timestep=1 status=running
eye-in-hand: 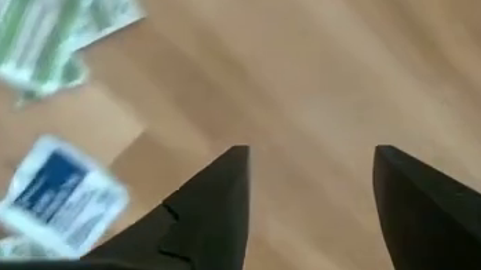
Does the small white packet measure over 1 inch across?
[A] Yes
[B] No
A
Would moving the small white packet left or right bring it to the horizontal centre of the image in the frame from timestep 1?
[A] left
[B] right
B
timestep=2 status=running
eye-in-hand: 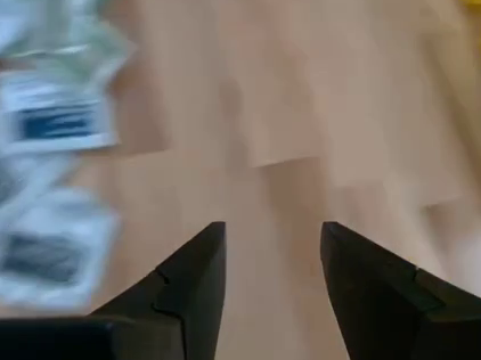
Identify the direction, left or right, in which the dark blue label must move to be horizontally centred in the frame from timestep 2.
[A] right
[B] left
A
